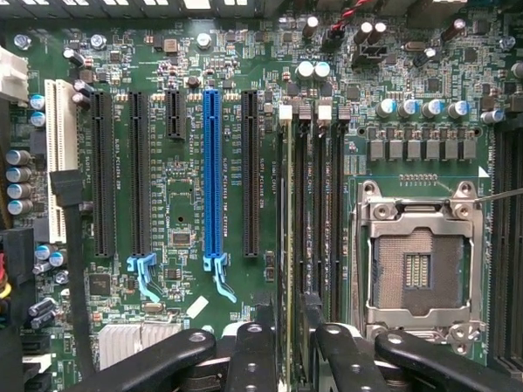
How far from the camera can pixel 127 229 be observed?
19.5cm

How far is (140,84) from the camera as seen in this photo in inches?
7.56

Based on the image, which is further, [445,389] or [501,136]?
[501,136]

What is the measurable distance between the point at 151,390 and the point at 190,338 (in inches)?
0.73

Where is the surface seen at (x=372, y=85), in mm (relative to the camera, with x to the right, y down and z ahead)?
(62, -62, 194)

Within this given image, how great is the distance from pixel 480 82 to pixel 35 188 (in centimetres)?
26.0

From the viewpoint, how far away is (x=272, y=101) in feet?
0.63

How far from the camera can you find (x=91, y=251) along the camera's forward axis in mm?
196

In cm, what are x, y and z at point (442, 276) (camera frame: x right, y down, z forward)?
(10.4, 4.6, 19.6)

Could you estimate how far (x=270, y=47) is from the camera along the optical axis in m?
0.19

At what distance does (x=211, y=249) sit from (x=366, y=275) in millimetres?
90

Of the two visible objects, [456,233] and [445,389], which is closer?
[445,389]

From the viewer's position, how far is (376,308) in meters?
0.20

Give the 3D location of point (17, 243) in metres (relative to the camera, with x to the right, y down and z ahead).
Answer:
(-0.130, 0.025, 0.180)

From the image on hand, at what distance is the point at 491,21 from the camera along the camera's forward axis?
0.19 m

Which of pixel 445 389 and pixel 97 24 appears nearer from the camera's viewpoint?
pixel 445 389

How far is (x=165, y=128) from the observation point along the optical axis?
19.2 cm

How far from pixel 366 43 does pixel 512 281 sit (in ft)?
0.53

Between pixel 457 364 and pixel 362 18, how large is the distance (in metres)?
0.18

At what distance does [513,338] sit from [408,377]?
0.15m

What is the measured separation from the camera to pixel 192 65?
192 millimetres
